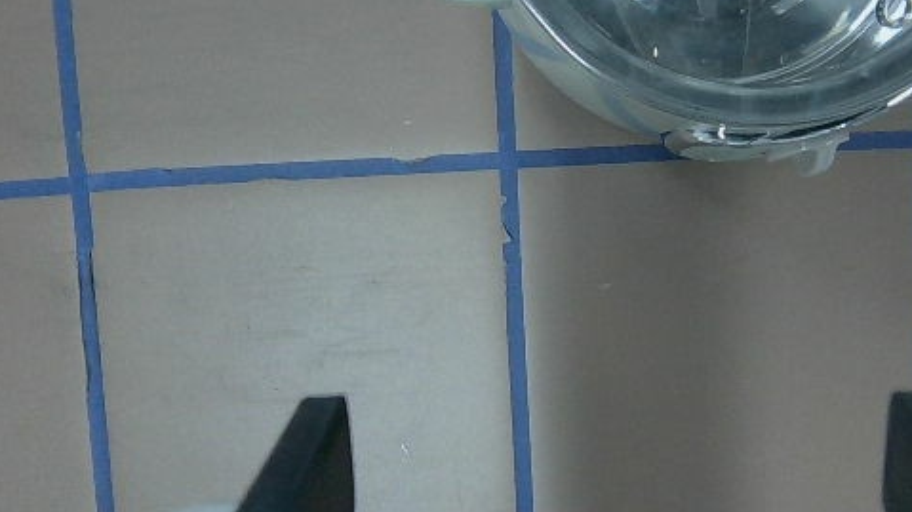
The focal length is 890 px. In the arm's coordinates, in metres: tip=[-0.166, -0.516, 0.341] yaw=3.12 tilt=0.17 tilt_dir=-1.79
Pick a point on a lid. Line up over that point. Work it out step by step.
Lid: pixel (751, 8)
Going straight down, the gripper lands at: (568, 249)
Gap right in the picture ≈ 0.088 m
Gap up in the picture ≈ 0.121 m
Picture right, in the arm's axes = (cos(yaw), sin(yaw)) = (cos(3.12), sin(3.12)) = (-1.000, 0.022)
Picture up, in the arm's axes = (-sin(yaw), cos(yaw)) = (-0.022, -1.000)
Move = gap right * picture right + gap up * picture up = 0.088 * (-1.000, 0.022) + 0.121 * (-0.022, -1.000) = (-0.091, -0.119) m
Target = tip + move = (-0.166, -0.516) + (-0.091, -0.119) = (-0.257, -0.635) m
Length of the move = sqrt((-0.091)^2 + (-0.119)^2) = 0.150 m
Lined up before moving (within 0.02 m)? 0.150 >= 0.02, so no
